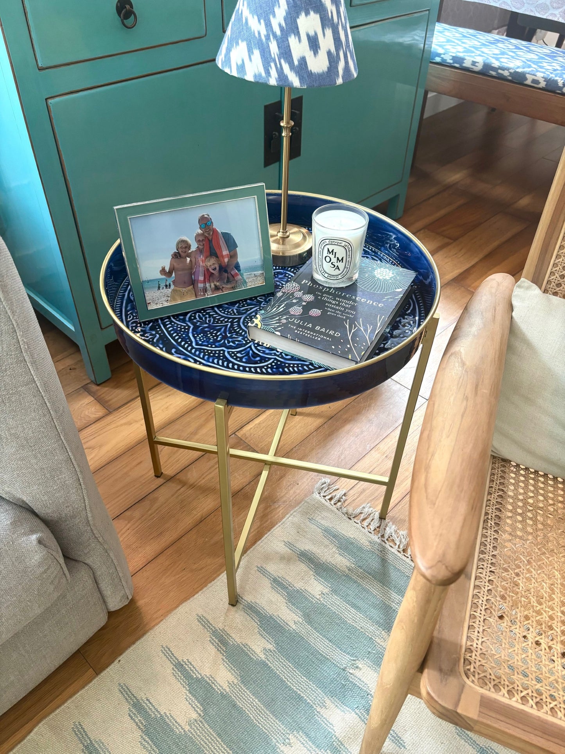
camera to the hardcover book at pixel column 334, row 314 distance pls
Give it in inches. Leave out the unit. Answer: 43.9
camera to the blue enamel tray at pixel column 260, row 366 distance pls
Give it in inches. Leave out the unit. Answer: 41.8
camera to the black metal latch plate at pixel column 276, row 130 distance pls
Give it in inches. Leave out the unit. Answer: 67.1
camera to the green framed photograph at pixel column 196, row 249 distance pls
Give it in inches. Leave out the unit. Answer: 43.5
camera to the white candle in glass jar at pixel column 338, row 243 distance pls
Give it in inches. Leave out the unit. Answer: 44.2
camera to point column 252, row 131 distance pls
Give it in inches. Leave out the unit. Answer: 65.1
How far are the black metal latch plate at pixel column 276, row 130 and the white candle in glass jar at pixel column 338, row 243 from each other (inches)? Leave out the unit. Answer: 26.3
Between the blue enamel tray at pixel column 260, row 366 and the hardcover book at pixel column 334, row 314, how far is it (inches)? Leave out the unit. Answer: 5.0
